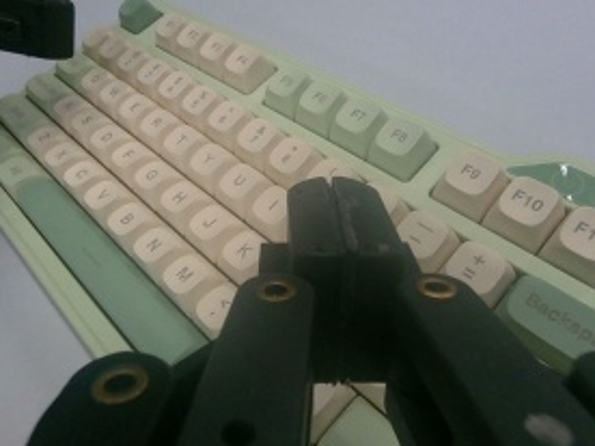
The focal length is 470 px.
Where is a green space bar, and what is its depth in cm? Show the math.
Location: (154, 324)
Edges: (87, 288), (124, 253)
Size in the image = sqrt((124 - 87)^2 + (288 - 253)^2) = 51 px
Physical size: about 1.7 cm
Depth = focal length * physical size / size in the image = 470 * 1.7 / 51 = 15.7 cm
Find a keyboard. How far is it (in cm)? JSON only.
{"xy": [132, 162], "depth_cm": 19.1}
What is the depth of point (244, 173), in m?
0.174
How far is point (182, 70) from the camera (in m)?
0.225
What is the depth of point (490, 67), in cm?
23.2
